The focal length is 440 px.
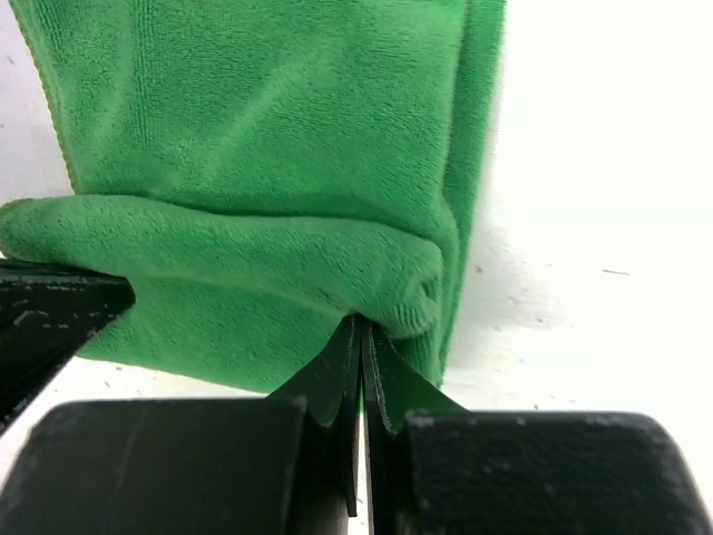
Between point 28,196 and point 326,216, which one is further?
point 28,196

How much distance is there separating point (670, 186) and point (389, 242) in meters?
0.094

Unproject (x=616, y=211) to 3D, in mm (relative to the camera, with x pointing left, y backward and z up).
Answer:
(-85, -147, 21)

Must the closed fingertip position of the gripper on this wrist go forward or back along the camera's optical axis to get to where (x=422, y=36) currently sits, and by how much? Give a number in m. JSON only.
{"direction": "back", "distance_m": 0.029}

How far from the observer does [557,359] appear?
0.571 ft

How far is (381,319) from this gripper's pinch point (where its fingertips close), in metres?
0.019

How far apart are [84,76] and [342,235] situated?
0.108 meters

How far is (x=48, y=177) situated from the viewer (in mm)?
183

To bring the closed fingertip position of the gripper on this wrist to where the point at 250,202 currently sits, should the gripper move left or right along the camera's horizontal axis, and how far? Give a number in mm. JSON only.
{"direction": "left", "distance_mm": 37}

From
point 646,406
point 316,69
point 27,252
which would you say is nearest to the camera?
point 316,69

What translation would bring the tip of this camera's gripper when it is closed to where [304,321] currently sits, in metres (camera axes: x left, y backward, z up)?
(0.020, -0.003, 0.002)

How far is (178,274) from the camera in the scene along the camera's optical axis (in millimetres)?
150

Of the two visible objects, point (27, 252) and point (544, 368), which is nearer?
point (27, 252)

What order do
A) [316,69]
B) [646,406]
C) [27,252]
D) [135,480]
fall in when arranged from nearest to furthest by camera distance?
[135,480] → [316,69] → [27,252] → [646,406]

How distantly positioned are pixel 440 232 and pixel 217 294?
0.080 m

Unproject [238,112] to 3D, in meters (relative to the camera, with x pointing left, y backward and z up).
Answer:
(0.040, -0.139, 0.052)

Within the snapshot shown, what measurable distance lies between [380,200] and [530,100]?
0.188ft

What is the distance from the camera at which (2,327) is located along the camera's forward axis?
12.8 centimetres

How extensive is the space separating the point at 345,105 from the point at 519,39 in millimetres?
57

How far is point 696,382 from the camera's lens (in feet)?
0.548

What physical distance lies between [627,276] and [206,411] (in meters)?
0.161

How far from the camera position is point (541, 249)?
15.7 cm

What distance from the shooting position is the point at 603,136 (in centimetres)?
13.8

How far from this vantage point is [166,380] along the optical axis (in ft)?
0.720

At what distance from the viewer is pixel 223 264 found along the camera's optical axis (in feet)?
0.466

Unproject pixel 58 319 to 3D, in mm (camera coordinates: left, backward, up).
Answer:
(101, -143, -15)

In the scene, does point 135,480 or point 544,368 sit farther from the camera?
point 544,368
